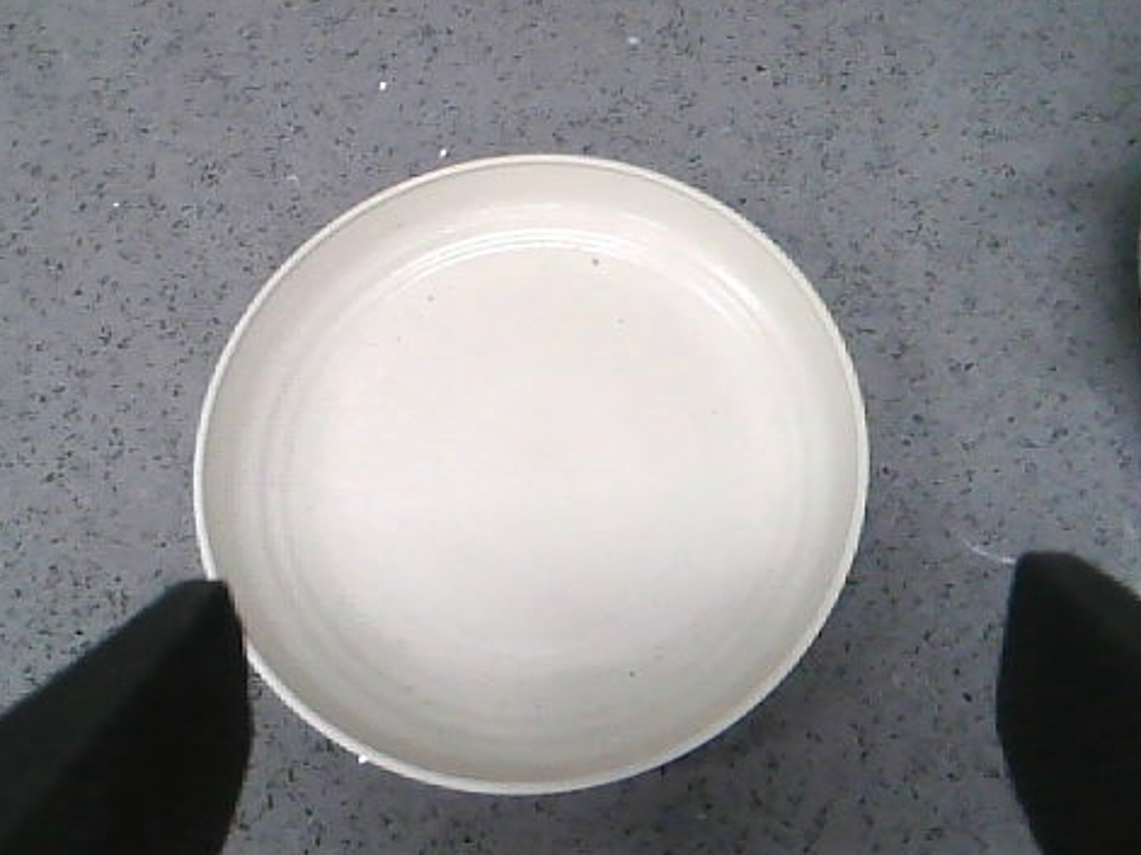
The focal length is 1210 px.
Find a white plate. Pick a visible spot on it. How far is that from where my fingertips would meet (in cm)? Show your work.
Where the fingertips would meet: at (619, 649), depth ≈ 12.0 cm
White plate: at (534, 466), depth ≈ 36.8 cm
Forward = object depth − fingertip depth = 36.8 − 12.0 = 24.8 cm
Right of the fingertips ≈ -2.5 cm
Down from the fingertips ≈ 0.6 cm
Distance = √(forward² + right² + down²) = √(24.8² + (-2.5)² + 0.6²) = 24.9 cm
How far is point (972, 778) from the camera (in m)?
0.34
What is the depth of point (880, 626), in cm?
35.5
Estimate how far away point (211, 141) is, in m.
0.43
